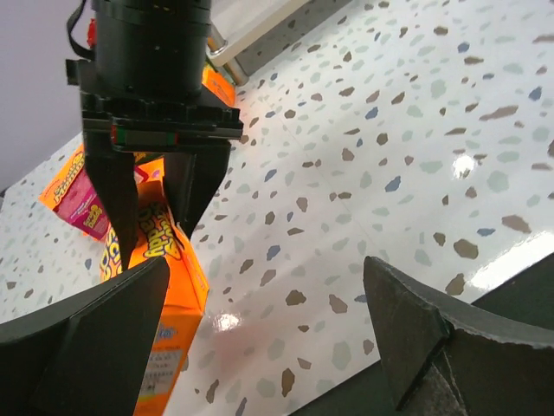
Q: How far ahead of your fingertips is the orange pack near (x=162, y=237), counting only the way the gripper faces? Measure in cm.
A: 3.7 centimeters
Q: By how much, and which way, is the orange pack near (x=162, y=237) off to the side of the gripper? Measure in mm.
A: left 60 millimeters
